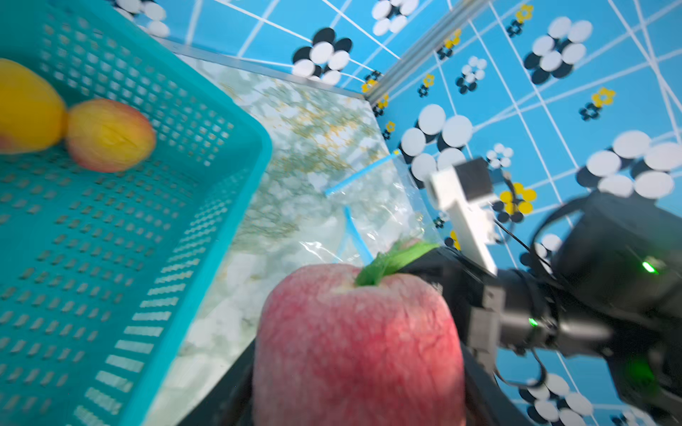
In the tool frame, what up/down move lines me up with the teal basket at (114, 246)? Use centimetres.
The TCP, moving up or down in the gripper frame to center on the teal basket at (114, 246), needs to go 6.3 centimetres down.
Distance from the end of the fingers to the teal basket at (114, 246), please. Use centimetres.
It's 28.9 centimetres.
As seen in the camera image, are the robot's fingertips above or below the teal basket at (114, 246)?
In the camera image, the robot's fingertips are below the teal basket at (114, 246).
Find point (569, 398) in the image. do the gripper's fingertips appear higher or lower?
The gripper's fingertips are higher in the image.
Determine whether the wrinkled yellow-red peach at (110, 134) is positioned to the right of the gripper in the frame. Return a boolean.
false
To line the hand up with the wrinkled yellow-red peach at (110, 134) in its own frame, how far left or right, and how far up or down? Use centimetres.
Move the gripper 23.6 centimetres left and 3.7 centimetres up.
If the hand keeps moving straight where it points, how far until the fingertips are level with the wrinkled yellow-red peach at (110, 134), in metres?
Close to 0.172 metres.
